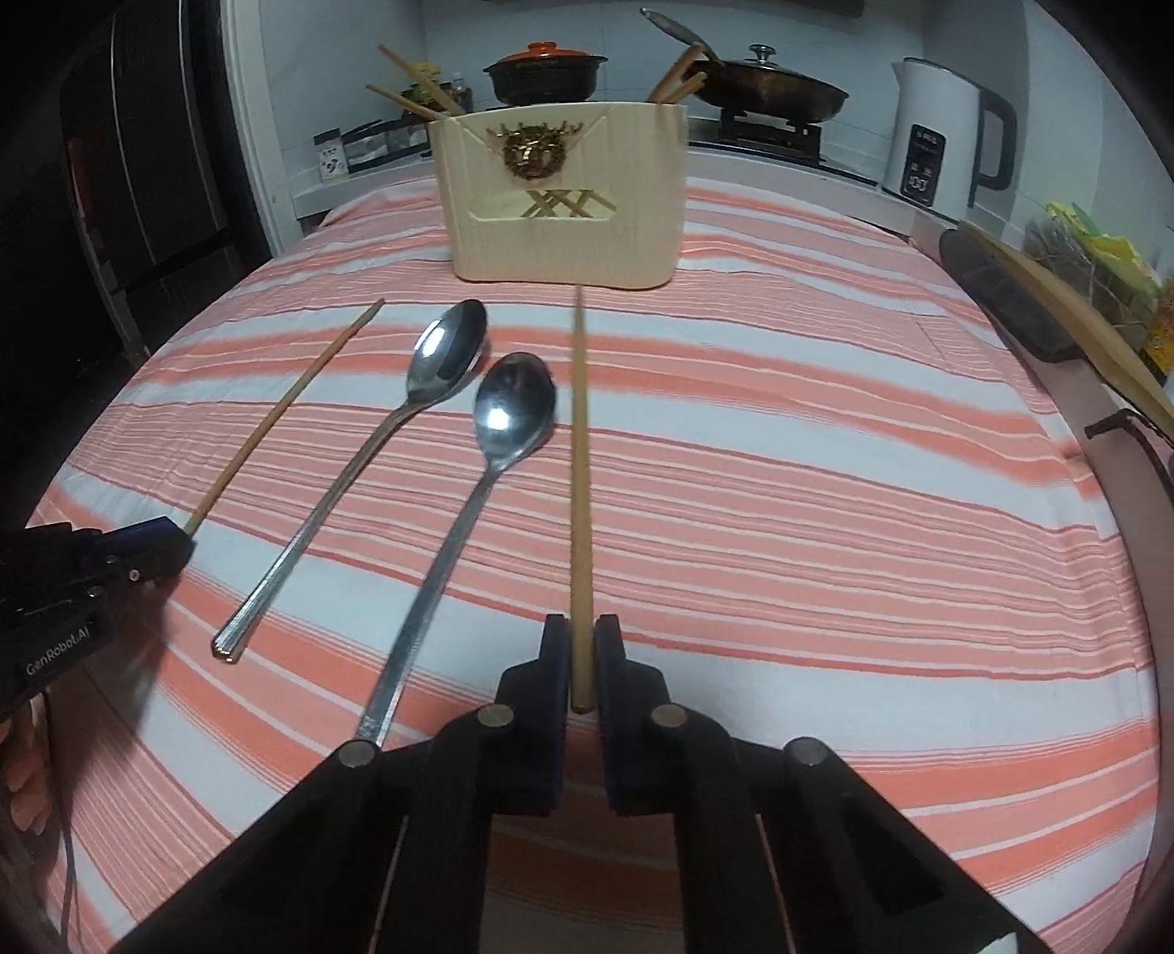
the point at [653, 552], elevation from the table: 0.0cm
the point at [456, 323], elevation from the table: 2.1cm
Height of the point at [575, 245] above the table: 2.7cm
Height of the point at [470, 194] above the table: 6.5cm
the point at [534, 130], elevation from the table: 10.7cm
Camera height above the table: 12.6cm
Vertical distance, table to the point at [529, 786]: 4.9cm
